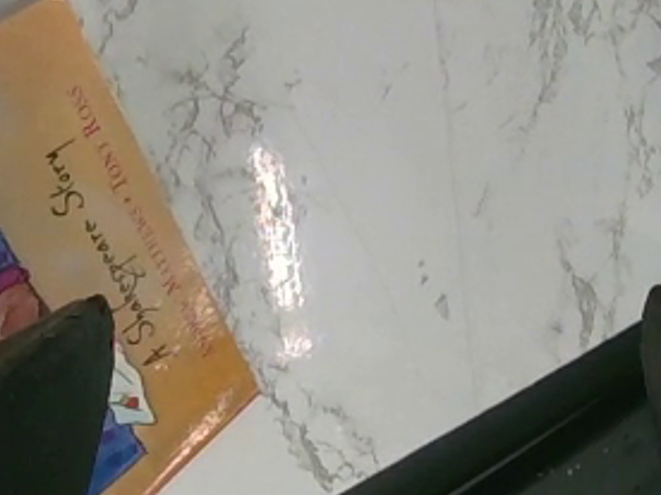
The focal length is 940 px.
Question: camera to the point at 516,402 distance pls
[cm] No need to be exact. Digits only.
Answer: 37

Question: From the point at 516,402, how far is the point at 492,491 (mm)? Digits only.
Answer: 35

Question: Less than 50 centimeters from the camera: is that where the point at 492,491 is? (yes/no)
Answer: yes

